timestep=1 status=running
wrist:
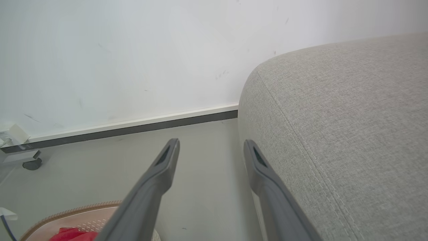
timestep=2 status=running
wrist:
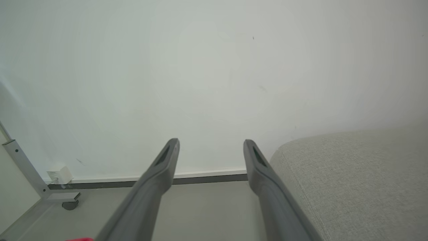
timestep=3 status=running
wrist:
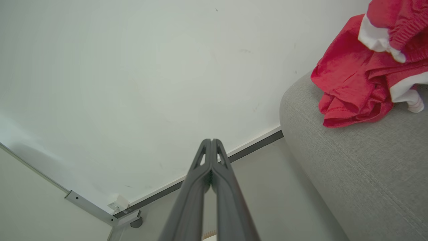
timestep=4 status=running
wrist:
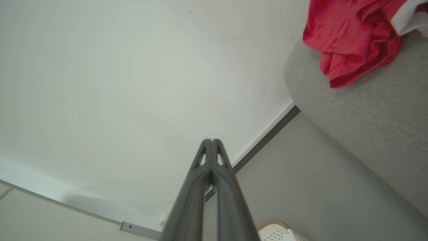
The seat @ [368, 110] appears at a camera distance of 0.192 meters.
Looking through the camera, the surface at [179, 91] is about 0.648 meters away.
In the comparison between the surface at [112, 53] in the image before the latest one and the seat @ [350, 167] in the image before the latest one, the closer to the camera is the seat @ [350, 167] in the image before the latest one.
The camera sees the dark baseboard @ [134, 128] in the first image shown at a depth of 0.740 meters.
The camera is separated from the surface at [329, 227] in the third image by 0.434 meters.
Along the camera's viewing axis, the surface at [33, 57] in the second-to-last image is 0.578 meters out.
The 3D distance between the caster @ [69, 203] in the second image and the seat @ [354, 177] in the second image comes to 1.074 meters.
